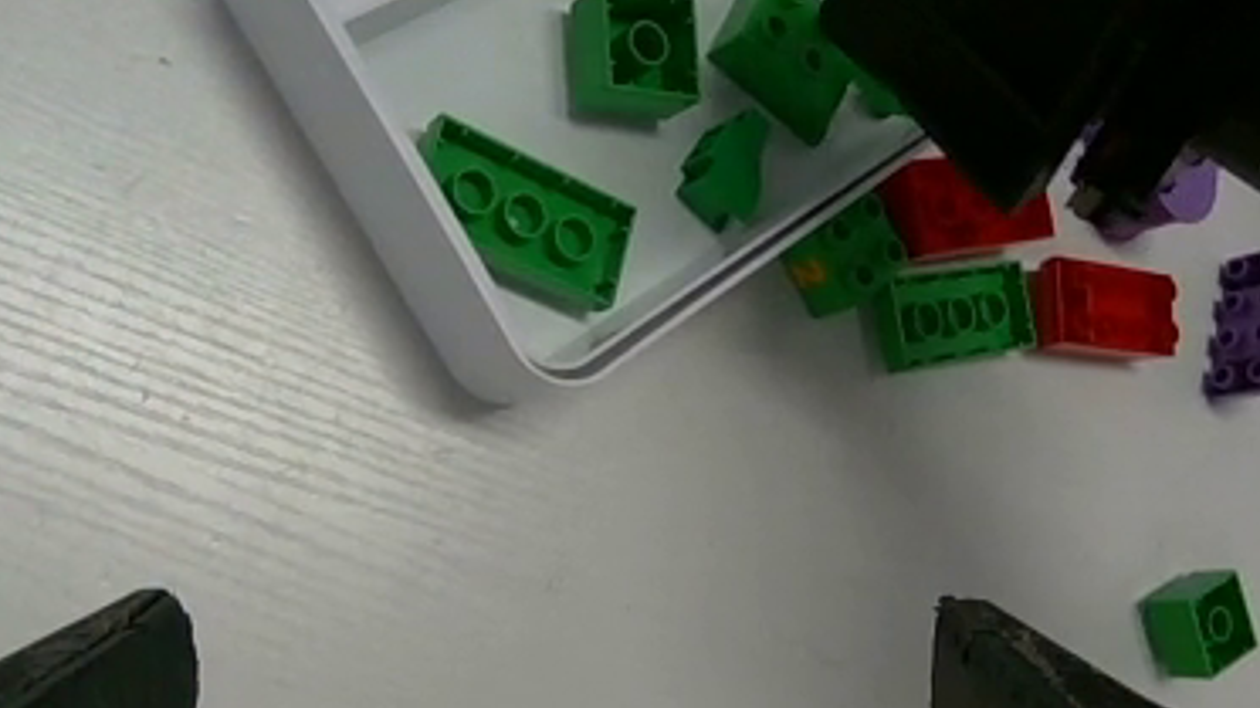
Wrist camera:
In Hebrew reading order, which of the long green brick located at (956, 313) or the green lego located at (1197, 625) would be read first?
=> the green lego
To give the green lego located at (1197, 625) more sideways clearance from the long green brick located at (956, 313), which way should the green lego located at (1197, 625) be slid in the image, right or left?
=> right
